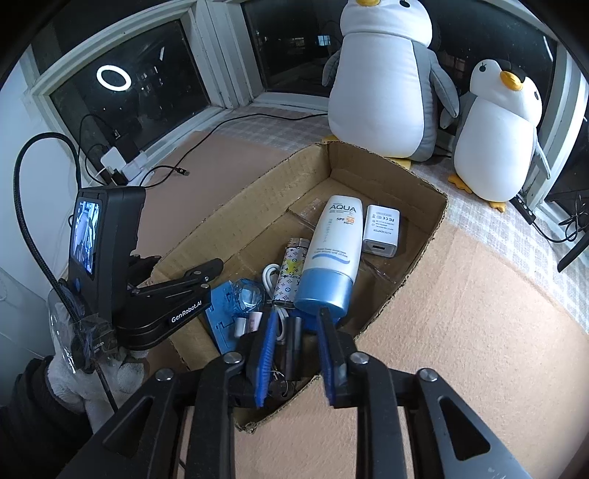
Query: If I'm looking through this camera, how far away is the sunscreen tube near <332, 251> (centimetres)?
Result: approx. 19.1 centimetres
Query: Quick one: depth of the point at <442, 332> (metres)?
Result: approx. 0.178 metres
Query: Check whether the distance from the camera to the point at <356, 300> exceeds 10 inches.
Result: no
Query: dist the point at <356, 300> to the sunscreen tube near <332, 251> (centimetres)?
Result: approx. 5.5 centimetres
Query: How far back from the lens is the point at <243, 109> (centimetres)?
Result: approx. 50.6 centimetres
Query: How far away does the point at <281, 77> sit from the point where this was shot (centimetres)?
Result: approx. 44.3 centimetres
